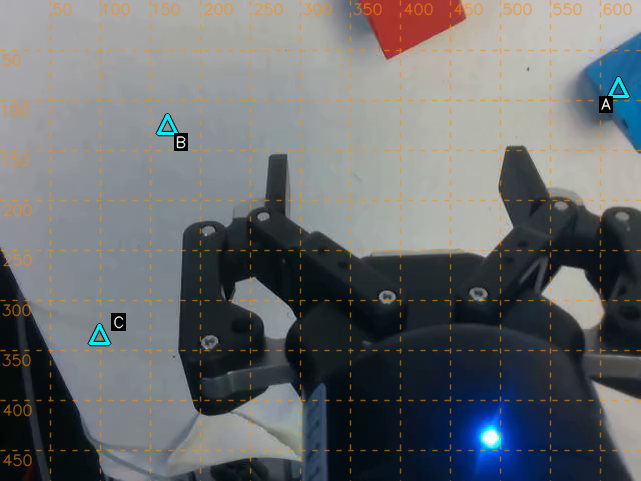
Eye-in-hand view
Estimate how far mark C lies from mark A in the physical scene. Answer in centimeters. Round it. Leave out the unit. 48
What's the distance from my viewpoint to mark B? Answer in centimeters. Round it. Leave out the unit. 44
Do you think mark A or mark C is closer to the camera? mark A
